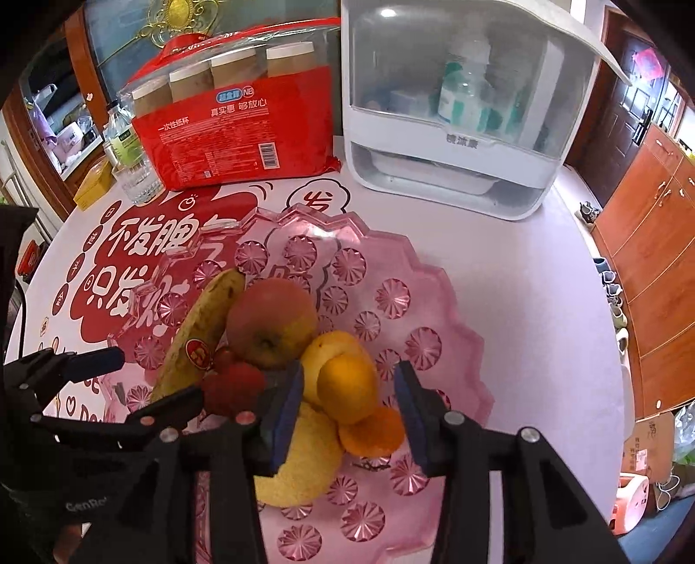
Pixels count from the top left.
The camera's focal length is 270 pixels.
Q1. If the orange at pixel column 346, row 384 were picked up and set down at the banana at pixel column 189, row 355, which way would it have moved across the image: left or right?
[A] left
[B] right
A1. A

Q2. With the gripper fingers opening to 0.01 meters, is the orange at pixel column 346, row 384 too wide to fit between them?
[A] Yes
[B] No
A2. A

